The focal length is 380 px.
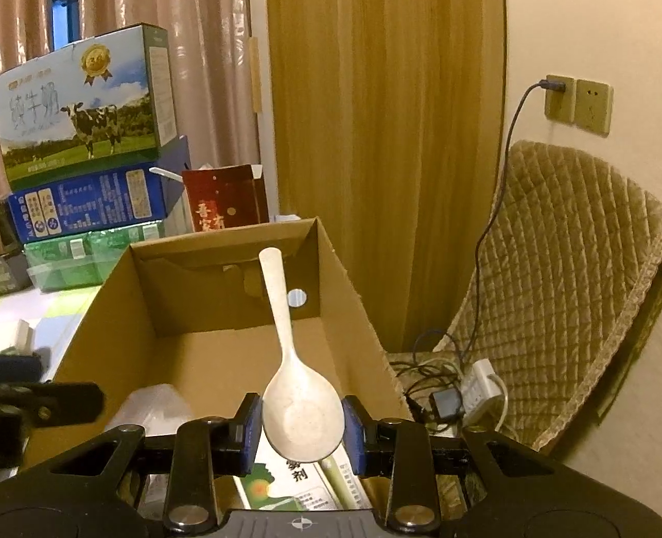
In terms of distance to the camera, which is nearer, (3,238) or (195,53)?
(3,238)

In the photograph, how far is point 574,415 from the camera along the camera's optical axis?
0.494 meters

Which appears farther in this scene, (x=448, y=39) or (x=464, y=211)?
(x=464, y=211)

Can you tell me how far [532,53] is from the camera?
24.18 inches

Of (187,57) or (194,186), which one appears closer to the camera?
(194,186)

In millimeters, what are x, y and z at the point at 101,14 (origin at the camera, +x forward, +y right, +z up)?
(1078, -864, 1050)

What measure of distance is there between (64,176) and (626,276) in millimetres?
811

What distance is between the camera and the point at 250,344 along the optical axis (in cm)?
42.5

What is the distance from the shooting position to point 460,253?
908 millimetres

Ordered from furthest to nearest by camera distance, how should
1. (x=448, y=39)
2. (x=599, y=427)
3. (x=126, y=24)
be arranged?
(x=126, y=24) > (x=448, y=39) > (x=599, y=427)

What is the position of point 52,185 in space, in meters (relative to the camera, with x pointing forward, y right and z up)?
(0.461, -0.411, 0.140)

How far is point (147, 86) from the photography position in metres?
0.425

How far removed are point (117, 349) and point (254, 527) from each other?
31.4cm

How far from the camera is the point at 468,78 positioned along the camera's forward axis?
2.314 ft

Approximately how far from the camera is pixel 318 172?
74.3 centimetres

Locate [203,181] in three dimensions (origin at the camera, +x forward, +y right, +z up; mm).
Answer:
(485, -166, 119)

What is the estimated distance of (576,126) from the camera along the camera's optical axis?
0.552 meters

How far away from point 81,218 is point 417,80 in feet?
2.137

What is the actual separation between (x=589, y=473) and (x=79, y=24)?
207.9cm

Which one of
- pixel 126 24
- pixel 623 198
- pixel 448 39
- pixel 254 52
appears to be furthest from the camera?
pixel 126 24

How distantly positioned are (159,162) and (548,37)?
722mm

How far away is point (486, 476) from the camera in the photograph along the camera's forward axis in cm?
6.3

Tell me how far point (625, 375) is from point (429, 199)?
21.05 inches
